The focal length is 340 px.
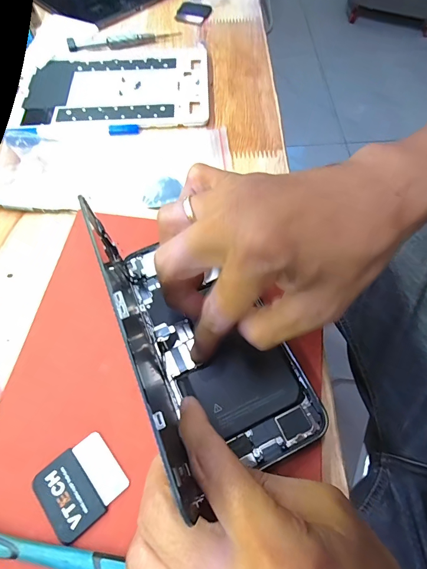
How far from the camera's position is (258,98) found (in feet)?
1.135

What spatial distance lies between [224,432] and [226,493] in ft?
0.198

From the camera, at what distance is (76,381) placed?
8.59 inches

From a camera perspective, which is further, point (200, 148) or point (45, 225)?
point (200, 148)

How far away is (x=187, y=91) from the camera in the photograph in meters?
0.346

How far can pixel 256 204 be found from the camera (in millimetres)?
155

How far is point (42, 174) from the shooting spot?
0.985 ft

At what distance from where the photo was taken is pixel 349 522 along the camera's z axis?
13.8 cm

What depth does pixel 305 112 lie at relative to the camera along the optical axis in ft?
4.911

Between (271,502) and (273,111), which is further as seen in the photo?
(273,111)

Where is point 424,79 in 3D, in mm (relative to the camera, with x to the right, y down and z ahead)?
(851, -827, 1373)

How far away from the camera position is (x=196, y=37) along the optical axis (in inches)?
15.48

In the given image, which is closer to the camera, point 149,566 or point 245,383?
point 149,566

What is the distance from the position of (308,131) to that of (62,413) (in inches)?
62.99

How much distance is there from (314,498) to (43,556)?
13.6 centimetres

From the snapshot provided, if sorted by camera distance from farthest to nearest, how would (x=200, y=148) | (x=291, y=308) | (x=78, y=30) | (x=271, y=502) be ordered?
1. (x=78, y=30)
2. (x=200, y=148)
3. (x=291, y=308)
4. (x=271, y=502)

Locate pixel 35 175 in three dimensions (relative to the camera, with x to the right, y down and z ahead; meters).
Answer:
(-0.156, -0.096, 0.298)

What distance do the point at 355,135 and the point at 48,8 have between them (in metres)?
1.381

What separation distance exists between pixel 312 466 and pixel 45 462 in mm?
150

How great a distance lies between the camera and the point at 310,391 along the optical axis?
20.3cm

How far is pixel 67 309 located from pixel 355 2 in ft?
6.144

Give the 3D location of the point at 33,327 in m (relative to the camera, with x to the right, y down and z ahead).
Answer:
(-0.127, 0.030, 0.240)

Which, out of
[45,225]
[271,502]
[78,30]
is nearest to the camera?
[271,502]
